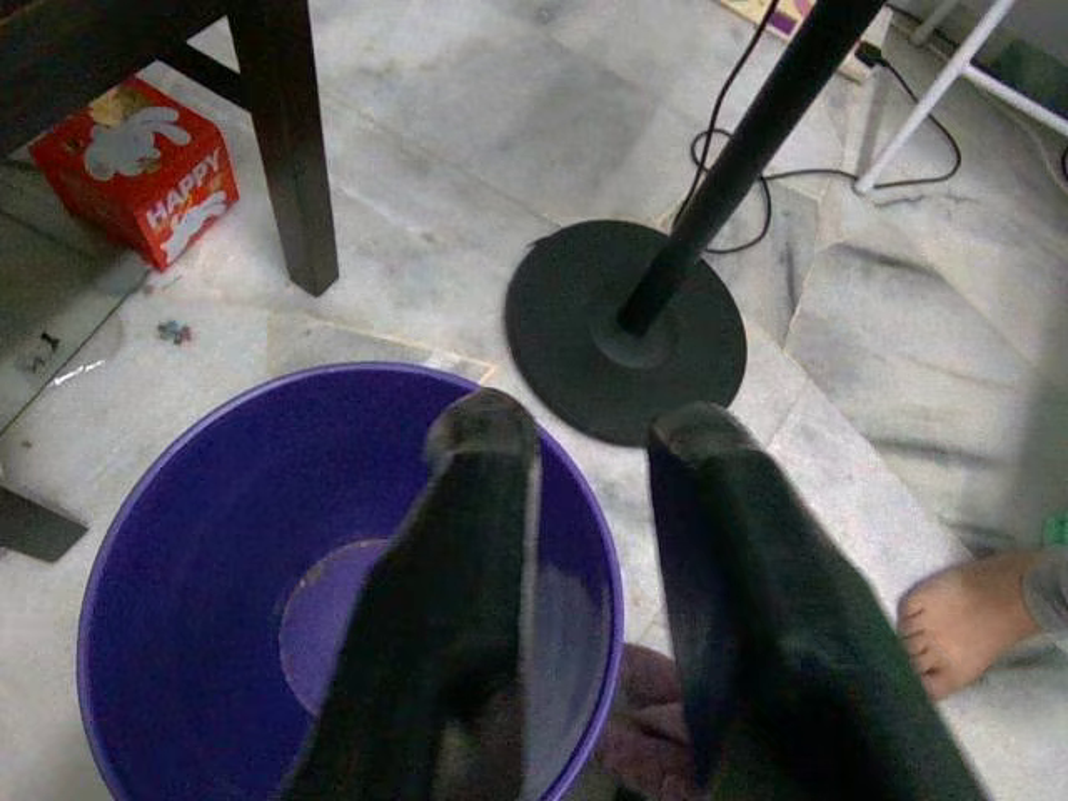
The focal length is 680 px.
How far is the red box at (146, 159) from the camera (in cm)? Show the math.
Physical size ~ 15.2 cm
Edge pixels: (86, 220), (194, 112)
Apparent size = sqrt((194 - 86)**2 + (220 - 112)**2) = 153 px
Distance = focal length * physical size / apparent size = 680 * 15.2 / 153 = 67.6 cm
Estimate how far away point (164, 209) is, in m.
0.656
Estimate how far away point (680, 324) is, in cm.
79.1
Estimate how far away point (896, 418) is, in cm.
83.3
